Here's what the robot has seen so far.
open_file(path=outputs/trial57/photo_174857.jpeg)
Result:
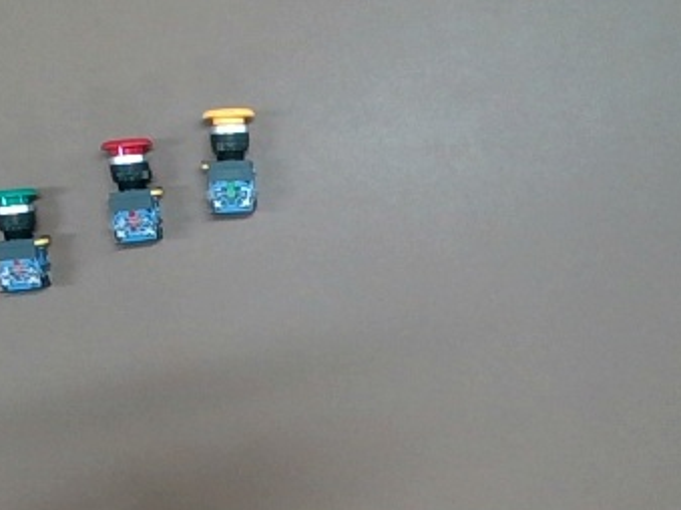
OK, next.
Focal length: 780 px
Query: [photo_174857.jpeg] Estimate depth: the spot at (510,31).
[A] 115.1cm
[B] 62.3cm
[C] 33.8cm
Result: [B] 62.3cm
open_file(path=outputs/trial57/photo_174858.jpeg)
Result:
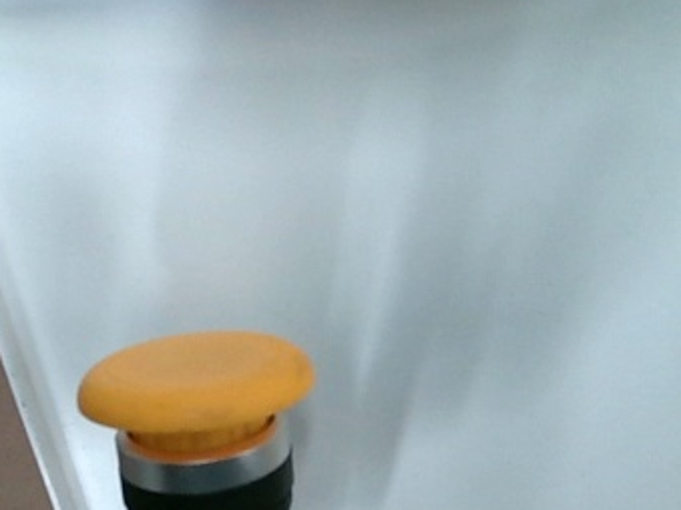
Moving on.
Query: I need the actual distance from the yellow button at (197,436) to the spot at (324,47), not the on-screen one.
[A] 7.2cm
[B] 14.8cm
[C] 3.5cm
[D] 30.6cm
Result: [B] 14.8cm
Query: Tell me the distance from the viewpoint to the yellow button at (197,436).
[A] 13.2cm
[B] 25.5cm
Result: [A] 13.2cm
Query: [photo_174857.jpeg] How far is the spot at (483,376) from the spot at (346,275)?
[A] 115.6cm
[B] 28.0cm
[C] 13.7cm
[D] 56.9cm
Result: [C] 13.7cm
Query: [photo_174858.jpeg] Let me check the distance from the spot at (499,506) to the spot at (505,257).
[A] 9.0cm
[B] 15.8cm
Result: [A] 9.0cm
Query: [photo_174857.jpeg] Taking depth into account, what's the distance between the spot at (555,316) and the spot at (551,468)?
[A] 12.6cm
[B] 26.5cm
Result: [A] 12.6cm
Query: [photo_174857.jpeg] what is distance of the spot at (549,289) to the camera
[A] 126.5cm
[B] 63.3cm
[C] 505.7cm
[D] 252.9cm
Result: [B] 63.3cm
